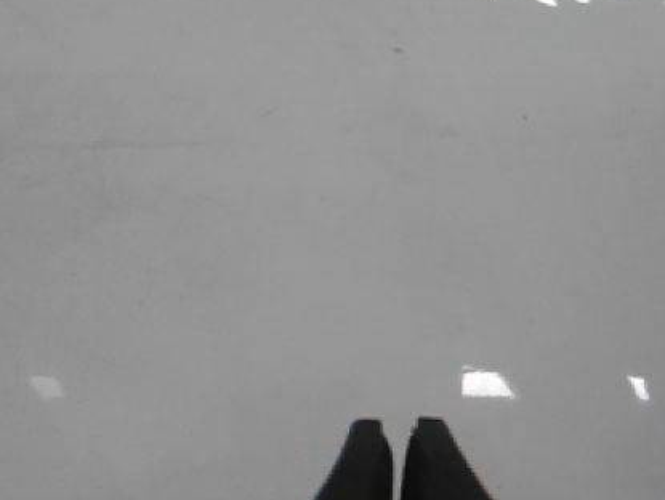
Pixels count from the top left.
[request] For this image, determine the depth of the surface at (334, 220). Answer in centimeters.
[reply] 21.7
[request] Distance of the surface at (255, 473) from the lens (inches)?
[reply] 8.2
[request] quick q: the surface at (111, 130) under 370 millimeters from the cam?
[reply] Yes
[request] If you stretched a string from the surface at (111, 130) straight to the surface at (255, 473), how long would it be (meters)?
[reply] 0.102
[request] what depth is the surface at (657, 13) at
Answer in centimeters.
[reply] 21.6
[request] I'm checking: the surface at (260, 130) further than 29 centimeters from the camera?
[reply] No
